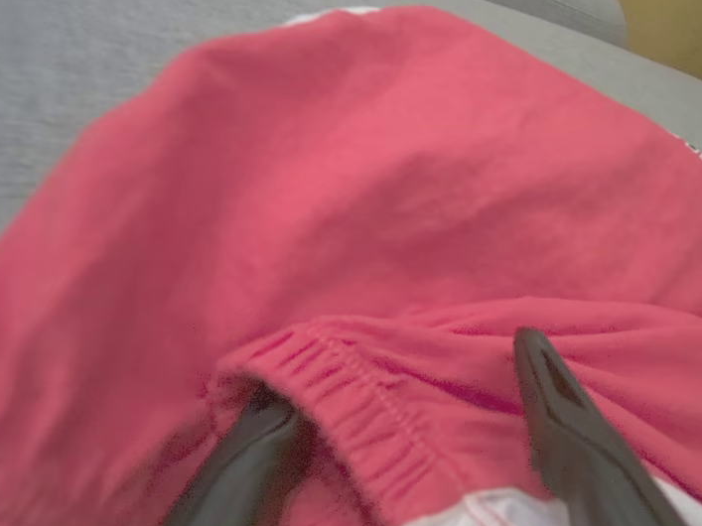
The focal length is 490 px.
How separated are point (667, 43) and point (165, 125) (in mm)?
706

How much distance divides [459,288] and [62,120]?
4.01 inches

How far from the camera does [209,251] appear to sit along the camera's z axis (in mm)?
104

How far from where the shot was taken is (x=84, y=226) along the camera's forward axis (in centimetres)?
8.8

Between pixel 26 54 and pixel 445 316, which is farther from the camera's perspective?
pixel 26 54

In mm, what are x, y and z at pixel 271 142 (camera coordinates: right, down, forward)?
(-18, -27, 117)

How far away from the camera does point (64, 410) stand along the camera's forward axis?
0.079 meters

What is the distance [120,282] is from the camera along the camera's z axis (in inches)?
3.54

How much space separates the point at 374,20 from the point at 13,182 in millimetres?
95

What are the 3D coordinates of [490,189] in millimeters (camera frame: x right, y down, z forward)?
(35, -18, 119)

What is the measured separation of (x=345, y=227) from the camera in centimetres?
10.7

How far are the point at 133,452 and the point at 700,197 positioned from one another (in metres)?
0.166

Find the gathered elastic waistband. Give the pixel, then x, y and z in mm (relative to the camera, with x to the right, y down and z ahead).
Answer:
(339, 363), at (-2, 18, 88)

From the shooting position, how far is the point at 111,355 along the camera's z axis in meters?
0.087

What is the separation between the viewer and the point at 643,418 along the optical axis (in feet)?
0.359

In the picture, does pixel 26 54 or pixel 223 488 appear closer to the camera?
pixel 223 488

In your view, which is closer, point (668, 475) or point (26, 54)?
point (668, 475)

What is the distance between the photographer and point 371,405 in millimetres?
84
